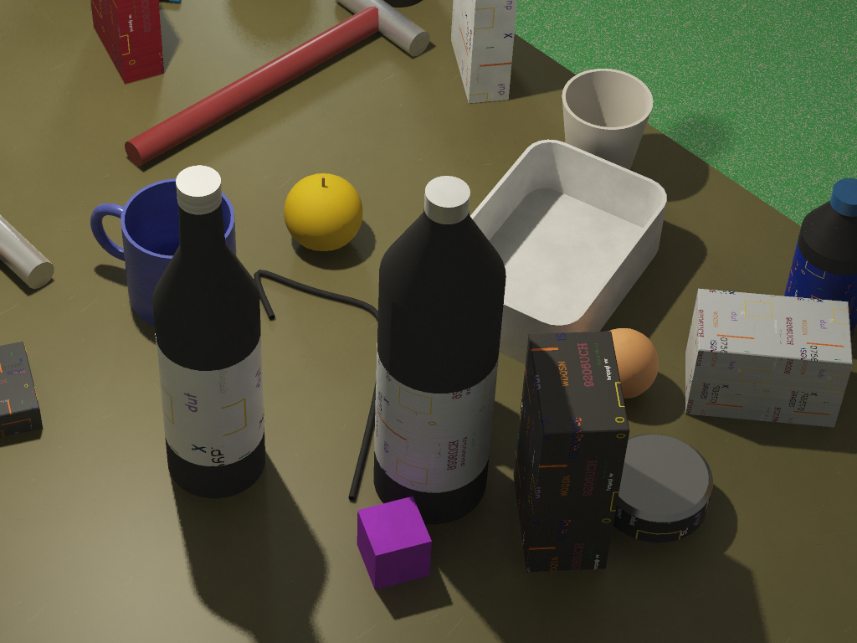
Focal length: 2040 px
- the bottle @ (x=209, y=351) depth (from camera): 1.43 meters
- the hammer @ (x=280, y=74) camera depth: 1.86 meters
- depth reading for the spot at (x=402, y=242): 1.39 meters
- the spot at (x=322, y=305) range from camera: 1.70 meters
